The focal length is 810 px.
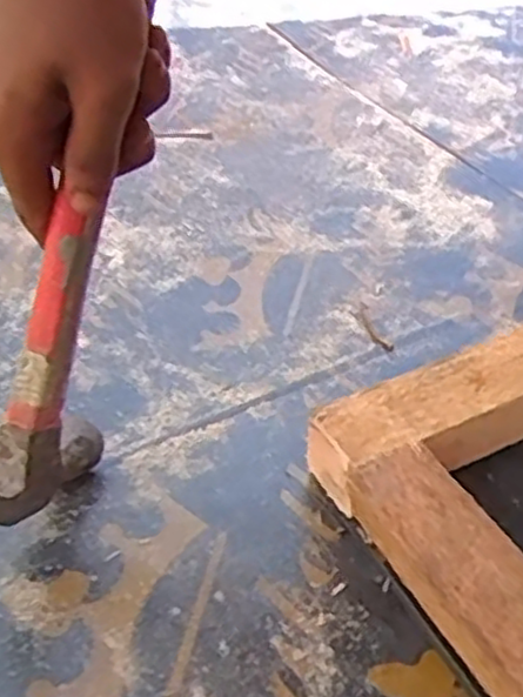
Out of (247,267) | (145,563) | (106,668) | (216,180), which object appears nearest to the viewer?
(106,668)

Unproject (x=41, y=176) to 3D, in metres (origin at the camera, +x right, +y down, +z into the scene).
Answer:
(-0.091, -0.072, 0.335)

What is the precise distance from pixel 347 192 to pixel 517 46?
1.260ft

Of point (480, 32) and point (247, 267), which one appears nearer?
point (247, 267)

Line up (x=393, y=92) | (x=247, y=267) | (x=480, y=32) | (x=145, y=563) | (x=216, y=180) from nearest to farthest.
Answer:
(x=145, y=563) → (x=247, y=267) → (x=216, y=180) → (x=393, y=92) → (x=480, y=32)

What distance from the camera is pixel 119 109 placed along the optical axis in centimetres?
31.3

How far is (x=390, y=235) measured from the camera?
0.63 m

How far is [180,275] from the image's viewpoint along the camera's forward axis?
0.59 meters

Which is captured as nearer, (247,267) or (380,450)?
(380,450)

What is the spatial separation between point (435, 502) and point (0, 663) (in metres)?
0.21

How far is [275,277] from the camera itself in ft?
1.93

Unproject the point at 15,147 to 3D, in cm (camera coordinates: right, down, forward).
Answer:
(-9.6, -7.9, 31.6)

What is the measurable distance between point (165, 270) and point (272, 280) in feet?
0.26

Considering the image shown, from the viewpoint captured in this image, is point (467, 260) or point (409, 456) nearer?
point (409, 456)

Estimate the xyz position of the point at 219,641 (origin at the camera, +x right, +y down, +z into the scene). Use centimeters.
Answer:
(-1.9, 13.5, 38.2)

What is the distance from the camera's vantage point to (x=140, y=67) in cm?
31.2

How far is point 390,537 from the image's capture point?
0.37 meters

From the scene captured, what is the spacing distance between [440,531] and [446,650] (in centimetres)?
5.8

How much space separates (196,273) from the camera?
0.59 m

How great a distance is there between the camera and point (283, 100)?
2.672 feet

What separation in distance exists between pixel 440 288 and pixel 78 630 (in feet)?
1.12

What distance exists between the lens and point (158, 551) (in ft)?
1.36

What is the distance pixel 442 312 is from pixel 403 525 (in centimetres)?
23.4
